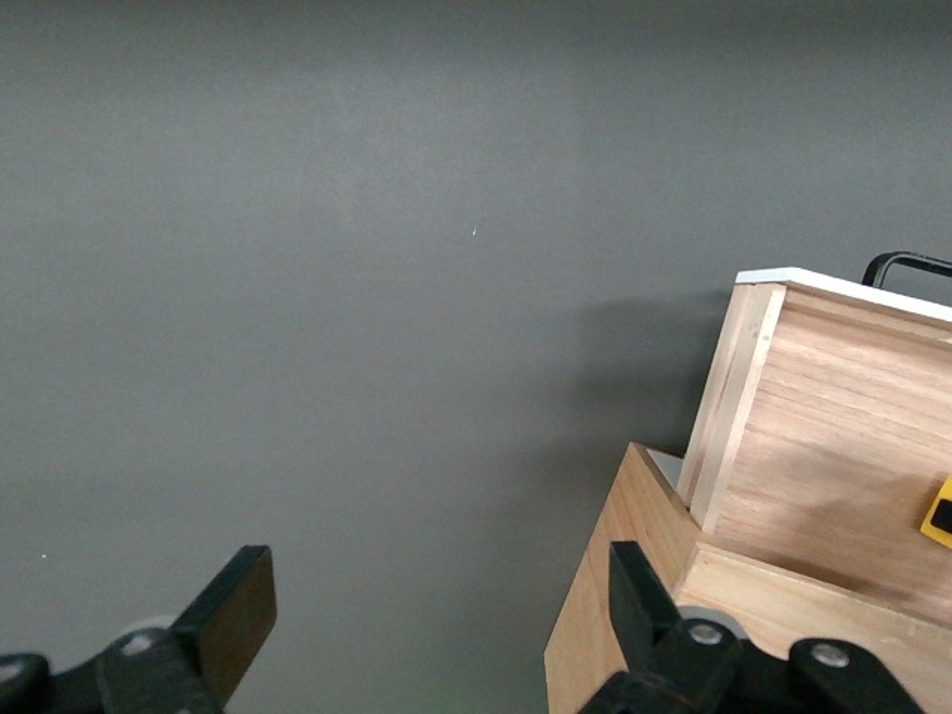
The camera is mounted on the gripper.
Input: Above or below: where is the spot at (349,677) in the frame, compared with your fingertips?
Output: In the frame, the spot at (349,677) is below the fingertips.
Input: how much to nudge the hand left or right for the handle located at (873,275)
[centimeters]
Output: The lateral shift required before the jaws line up with the handle located at (873,275) is 28.3 centimeters right.
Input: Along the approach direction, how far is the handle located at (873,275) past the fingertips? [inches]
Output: In the gripper's forward direction, the gap from the tips to the handle located at (873,275) measures 9.6 inches.
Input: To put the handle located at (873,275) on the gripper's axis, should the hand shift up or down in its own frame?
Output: To aim directly at the handle located at (873,275), the end effector must shift, in its own frame, up.
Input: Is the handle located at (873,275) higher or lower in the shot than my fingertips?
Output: In the shot, the handle located at (873,275) appears higher than the fingertips.
